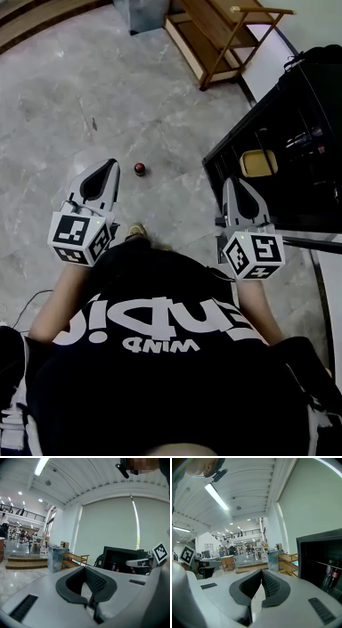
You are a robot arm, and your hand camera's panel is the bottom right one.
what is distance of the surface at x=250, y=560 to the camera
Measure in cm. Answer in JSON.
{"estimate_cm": 300.5}
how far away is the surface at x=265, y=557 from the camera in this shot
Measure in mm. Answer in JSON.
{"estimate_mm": 2356}
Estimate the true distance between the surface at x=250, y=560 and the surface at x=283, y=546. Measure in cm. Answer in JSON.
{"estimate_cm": 223.1}
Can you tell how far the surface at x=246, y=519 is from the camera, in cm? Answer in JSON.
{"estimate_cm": 271.9}
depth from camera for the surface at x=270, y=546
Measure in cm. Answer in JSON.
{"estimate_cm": 320.5}
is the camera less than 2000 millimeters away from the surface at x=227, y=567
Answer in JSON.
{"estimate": false}
